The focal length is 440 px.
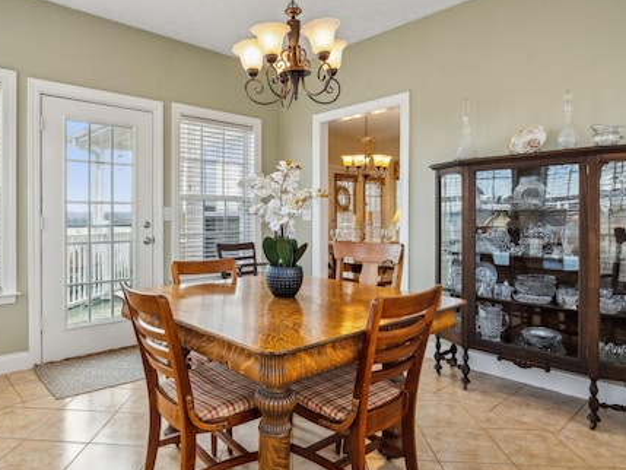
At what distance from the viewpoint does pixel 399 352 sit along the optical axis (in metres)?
1.60

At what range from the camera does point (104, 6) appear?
318cm

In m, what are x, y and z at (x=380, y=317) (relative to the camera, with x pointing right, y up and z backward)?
(0.21, -0.26, -1.44)

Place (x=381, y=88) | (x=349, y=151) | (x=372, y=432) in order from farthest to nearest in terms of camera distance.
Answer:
(x=349, y=151), (x=381, y=88), (x=372, y=432)

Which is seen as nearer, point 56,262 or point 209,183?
point 56,262

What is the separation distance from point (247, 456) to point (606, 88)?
9.70ft

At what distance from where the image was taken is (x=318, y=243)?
4455 millimetres

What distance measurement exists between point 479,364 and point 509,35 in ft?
7.85

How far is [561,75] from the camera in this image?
3062 millimetres

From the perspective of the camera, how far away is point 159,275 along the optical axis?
3.79 meters

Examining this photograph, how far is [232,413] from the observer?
5.10ft

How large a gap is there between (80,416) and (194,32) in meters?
3.13

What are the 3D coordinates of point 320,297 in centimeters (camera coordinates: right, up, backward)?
(3, -29, -211)

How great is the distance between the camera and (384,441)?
6.53ft

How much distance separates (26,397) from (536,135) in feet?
12.0

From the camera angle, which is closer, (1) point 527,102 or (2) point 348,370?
(2) point 348,370

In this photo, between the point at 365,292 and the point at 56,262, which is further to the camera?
the point at 56,262

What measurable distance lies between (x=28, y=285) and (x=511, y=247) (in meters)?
3.45

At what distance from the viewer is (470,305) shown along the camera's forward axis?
313cm

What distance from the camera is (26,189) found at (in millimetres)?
2999

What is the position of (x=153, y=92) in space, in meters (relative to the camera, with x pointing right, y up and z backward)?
(-1.42, 1.27, -3.72)

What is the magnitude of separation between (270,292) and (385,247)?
2.56ft

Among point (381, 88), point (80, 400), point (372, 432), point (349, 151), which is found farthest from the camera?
point (349, 151)
